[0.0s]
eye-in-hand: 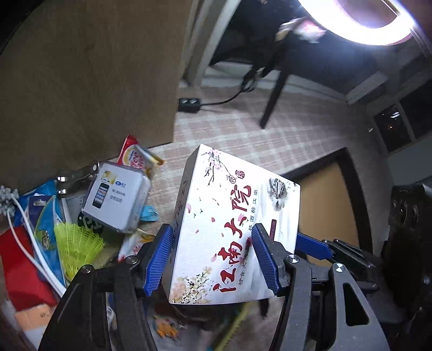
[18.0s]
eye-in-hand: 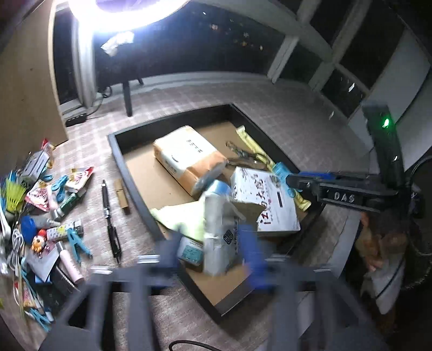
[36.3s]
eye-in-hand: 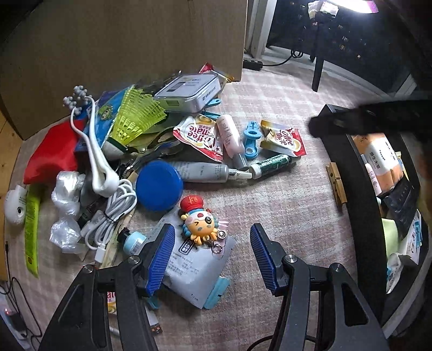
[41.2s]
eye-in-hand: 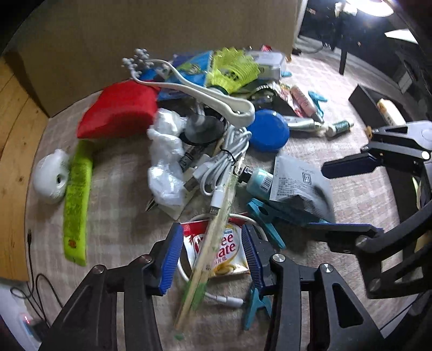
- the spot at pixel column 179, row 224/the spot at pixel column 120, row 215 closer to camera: spot at pixel column 179, row 224
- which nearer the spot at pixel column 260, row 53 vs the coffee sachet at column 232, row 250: coffee sachet at column 232, row 250
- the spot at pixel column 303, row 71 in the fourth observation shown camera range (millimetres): 241
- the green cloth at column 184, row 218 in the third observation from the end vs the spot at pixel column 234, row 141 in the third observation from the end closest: green cloth at column 184, row 218 in the third observation from the end
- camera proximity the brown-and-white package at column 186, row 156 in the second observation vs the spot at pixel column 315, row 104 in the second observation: brown-and-white package at column 186, row 156 in the second observation
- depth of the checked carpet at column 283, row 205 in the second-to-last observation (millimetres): 170
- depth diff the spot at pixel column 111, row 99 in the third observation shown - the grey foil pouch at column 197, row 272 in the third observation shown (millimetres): 53
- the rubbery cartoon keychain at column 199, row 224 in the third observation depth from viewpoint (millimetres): 136
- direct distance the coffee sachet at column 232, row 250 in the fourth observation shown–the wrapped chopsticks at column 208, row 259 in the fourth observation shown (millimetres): 25
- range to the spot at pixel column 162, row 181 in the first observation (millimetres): 212
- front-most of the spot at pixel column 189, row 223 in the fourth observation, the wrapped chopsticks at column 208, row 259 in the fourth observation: wrapped chopsticks at column 208, row 259 in the fourth observation
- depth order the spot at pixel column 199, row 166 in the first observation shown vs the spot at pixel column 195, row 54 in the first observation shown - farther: spot at pixel column 195, row 54 in the first observation shown
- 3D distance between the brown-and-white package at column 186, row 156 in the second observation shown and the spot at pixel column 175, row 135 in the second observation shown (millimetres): 57
